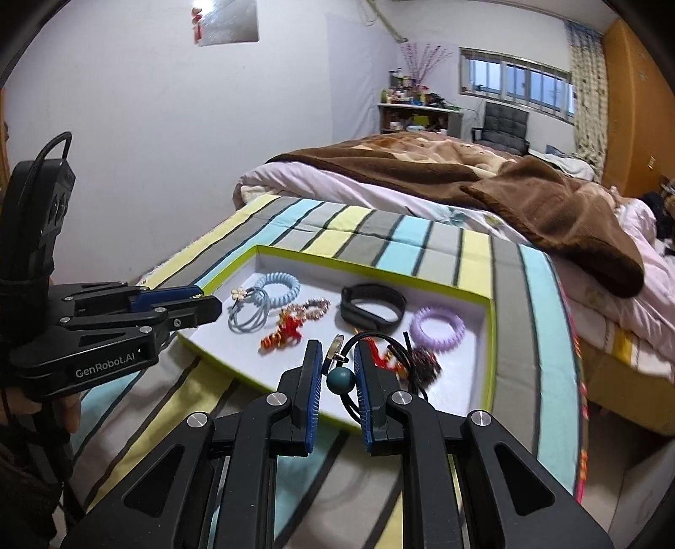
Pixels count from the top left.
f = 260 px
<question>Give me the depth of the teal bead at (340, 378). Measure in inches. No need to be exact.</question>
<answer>Close to 4 inches.</answer>
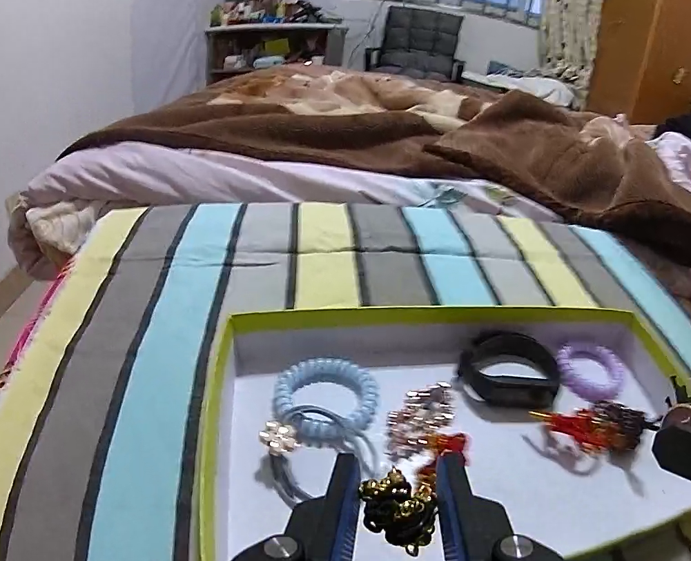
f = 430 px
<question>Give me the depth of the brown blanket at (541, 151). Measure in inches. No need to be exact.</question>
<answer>Close to 26 inches.</answer>
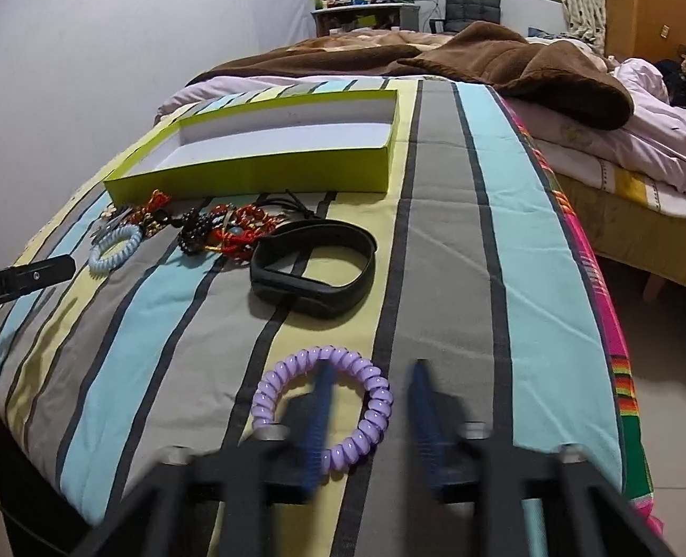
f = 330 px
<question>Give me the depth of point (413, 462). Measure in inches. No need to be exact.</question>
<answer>Close to 4 inches.</answer>
